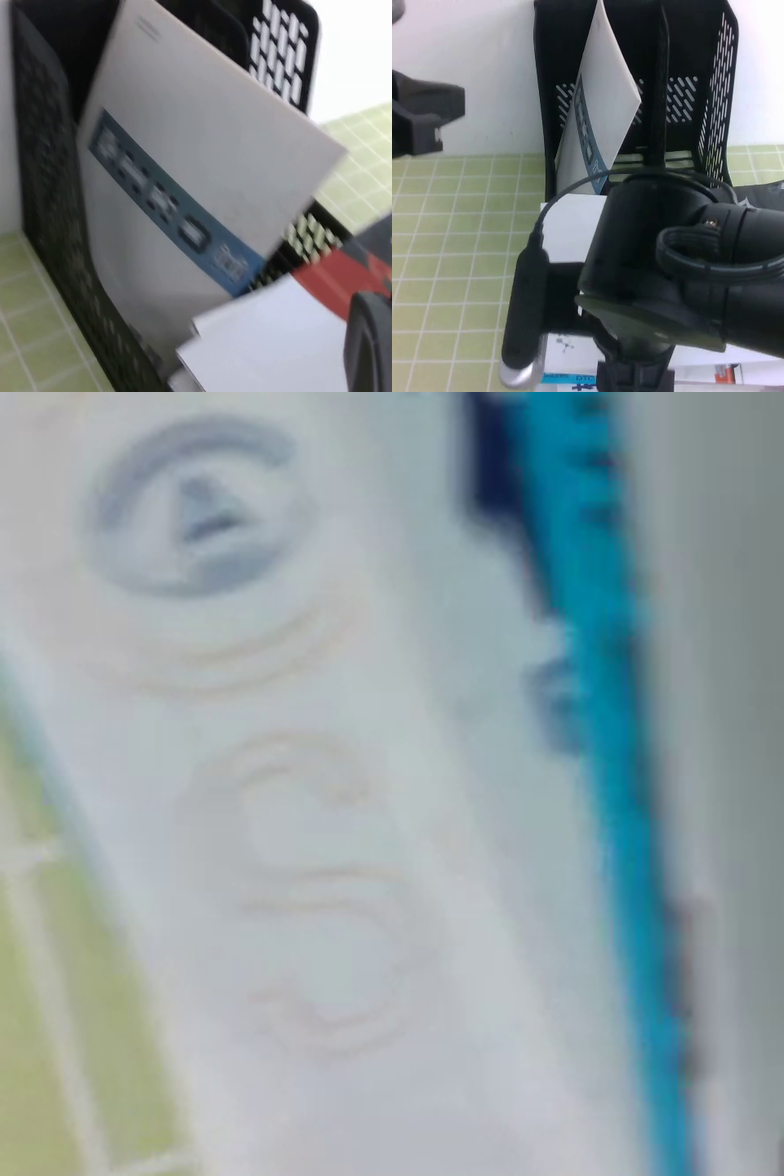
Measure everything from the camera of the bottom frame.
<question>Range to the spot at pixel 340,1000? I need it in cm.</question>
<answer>16.2</answer>
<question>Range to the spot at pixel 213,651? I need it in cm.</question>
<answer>15.1</answer>
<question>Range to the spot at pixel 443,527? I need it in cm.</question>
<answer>15.1</answer>
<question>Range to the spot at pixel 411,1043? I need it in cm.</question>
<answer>16.4</answer>
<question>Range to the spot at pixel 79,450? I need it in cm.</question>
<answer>14.5</answer>
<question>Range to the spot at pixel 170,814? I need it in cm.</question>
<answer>15.5</answer>
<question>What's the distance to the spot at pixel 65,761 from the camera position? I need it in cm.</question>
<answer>15.3</answer>
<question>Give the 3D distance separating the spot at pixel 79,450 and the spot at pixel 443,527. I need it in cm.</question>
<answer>2.6</answer>
